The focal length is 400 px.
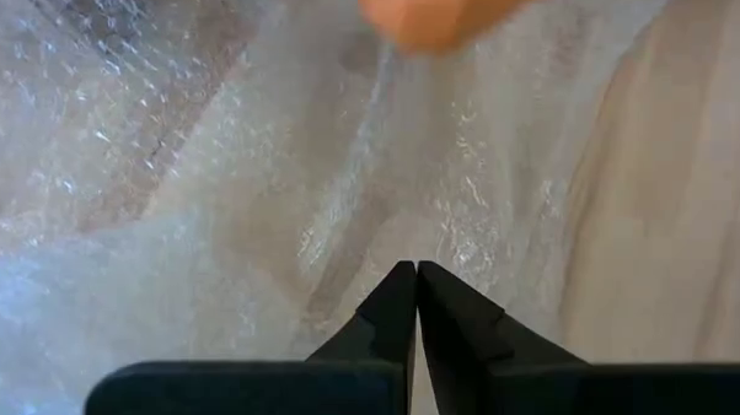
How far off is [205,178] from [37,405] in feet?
0.406

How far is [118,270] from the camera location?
0.635ft

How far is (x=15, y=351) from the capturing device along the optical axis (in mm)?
180

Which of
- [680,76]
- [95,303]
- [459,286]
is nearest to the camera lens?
[459,286]

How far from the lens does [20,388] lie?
0.178 m

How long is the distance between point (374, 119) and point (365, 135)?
11 millimetres

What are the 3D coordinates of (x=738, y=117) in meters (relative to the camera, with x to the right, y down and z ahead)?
(0.268, -0.066, 0.279)

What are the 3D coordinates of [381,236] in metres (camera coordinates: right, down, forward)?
(0.007, 0.016, 0.218)

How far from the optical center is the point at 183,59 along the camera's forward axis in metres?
0.218

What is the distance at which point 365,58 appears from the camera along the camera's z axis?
0.776ft

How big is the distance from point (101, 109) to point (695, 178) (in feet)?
1.198

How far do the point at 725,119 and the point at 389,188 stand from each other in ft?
0.844

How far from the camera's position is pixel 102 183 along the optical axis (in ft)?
0.655

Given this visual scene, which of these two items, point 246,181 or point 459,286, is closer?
point 459,286

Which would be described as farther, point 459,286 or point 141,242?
point 141,242

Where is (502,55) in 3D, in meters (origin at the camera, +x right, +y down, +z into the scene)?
(0.085, -0.098, 0.254)

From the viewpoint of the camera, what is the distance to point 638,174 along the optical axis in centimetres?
25.5

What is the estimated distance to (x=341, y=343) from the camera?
0.206 ft

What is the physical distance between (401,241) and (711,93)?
0.259 metres

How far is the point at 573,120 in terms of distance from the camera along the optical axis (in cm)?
25.4

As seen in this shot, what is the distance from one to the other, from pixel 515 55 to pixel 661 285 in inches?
6.82

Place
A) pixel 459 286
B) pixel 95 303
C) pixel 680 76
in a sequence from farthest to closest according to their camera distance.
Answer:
pixel 680 76 > pixel 95 303 > pixel 459 286

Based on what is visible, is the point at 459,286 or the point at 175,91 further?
the point at 175,91
